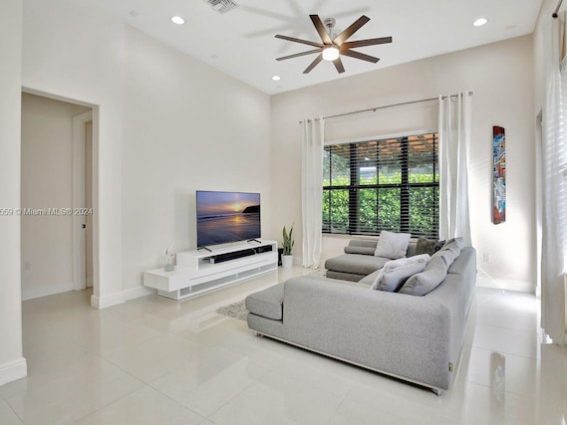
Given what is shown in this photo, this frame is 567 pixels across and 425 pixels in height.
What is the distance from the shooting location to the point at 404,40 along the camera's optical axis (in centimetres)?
419

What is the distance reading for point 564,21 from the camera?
2.52 meters

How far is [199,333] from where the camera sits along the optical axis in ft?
9.38

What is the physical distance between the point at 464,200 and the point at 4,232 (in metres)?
5.06

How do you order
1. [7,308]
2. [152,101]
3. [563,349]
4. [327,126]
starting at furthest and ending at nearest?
[327,126] → [152,101] → [563,349] → [7,308]

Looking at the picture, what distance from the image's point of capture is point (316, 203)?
571 cm

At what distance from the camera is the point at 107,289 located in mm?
3657

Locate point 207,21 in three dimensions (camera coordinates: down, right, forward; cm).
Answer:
(-238, -94, 381)

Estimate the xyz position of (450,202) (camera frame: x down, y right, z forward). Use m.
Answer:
(-0.15, 2.47, 4.45)

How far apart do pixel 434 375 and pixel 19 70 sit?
346 cm

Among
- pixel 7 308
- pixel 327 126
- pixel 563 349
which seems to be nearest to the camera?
pixel 7 308

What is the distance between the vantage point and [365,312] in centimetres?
212

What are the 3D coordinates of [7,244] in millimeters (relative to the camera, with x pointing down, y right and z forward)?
(220, -1902, 2131)

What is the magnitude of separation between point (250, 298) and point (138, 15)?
142 inches

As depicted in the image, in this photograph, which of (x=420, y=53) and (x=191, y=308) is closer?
(x=191, y=308)

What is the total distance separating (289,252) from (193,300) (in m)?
2.44

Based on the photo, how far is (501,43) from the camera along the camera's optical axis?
4.23 m

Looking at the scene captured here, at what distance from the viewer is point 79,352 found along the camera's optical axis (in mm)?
2518

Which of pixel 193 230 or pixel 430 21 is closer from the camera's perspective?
pixel 430 21

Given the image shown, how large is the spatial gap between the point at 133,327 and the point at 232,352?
3.90 ft

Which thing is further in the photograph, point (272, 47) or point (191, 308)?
point (272, 47)

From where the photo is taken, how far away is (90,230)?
4.61 m

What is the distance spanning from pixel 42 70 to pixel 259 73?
3.15m
